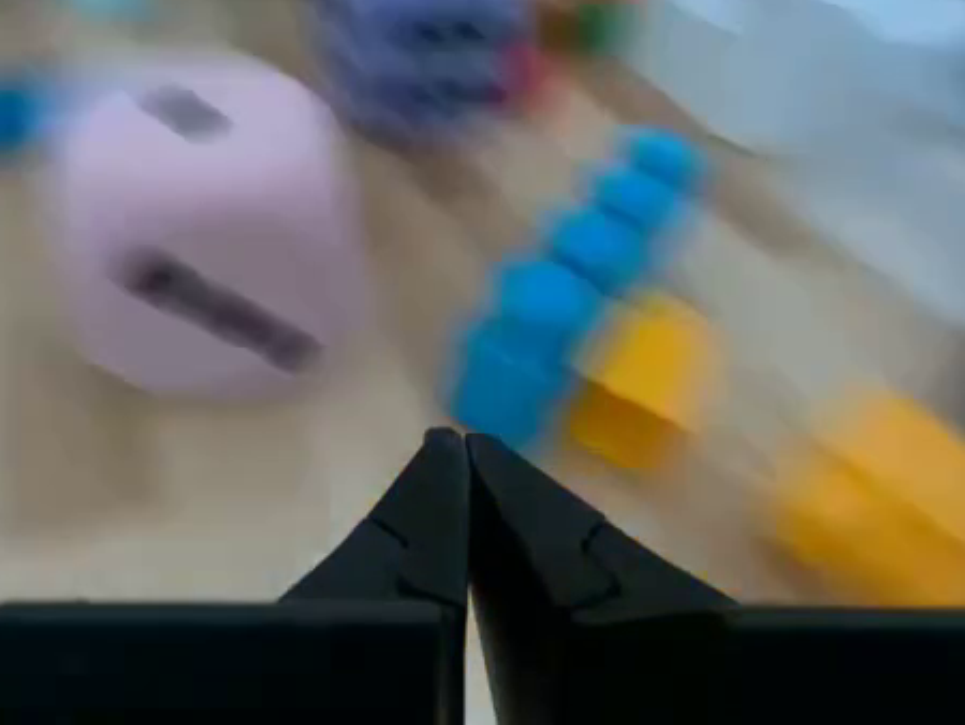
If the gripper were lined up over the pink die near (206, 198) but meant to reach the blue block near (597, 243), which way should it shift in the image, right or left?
Right
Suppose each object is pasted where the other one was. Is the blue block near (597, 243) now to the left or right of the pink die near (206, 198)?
Left
